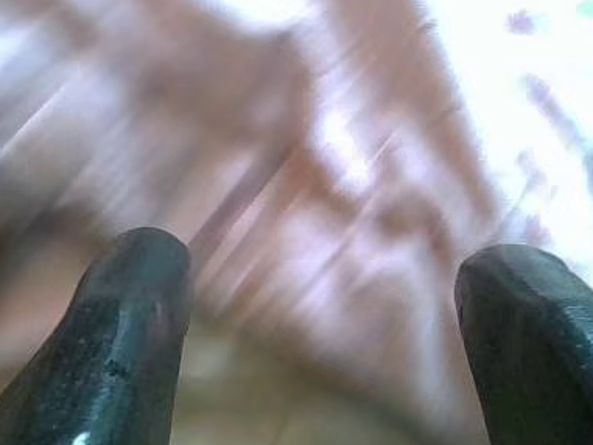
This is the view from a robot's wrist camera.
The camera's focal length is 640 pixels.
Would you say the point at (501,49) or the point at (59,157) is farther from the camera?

The point at (501,49).

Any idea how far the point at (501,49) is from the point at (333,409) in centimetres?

14.2 cm.

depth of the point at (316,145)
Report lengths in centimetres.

21.1 cm.

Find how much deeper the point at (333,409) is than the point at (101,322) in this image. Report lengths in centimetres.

14.3 cm.

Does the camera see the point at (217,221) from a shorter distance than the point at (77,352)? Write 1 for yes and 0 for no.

0

